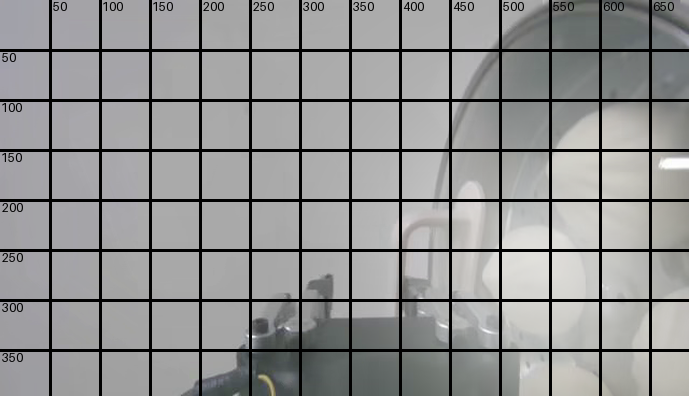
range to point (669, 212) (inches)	6.3
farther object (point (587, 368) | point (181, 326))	point (181, 326)
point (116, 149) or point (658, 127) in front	point (658, 127)
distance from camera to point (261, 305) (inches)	21.5
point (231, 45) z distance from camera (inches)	20.7
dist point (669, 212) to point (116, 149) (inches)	25.1
